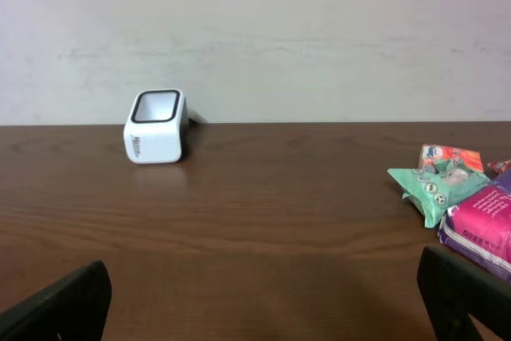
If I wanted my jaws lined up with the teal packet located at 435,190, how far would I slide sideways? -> 19.8 centimeters right
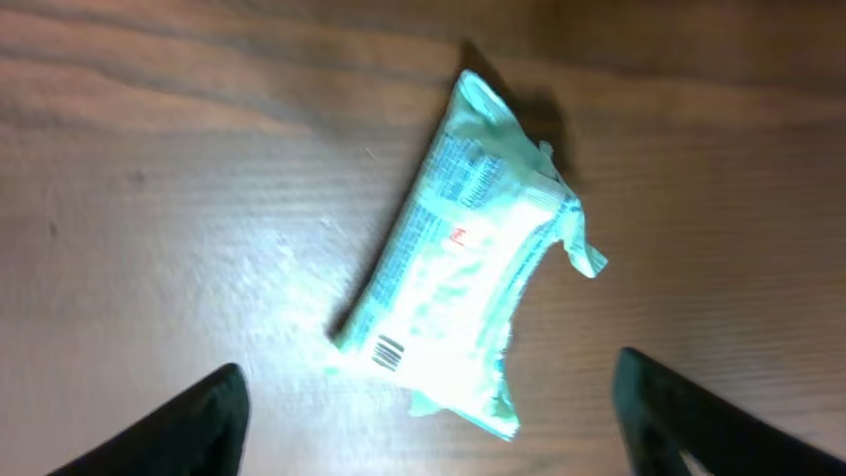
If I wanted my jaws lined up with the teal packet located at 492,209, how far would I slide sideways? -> 2.4 centimeters right
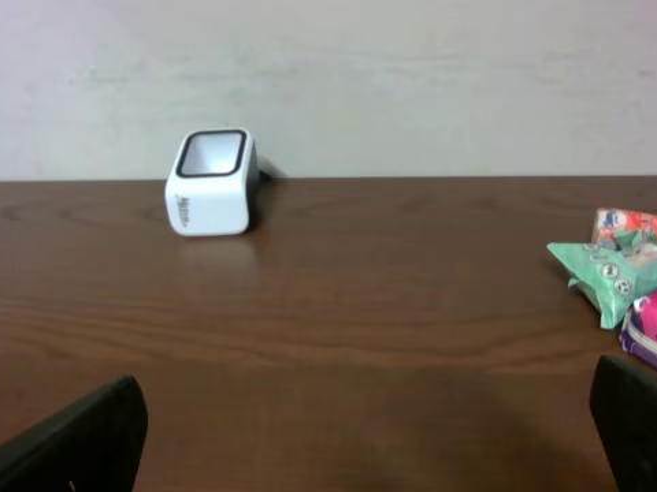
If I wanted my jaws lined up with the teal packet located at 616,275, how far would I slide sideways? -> 19.9 centimeters right
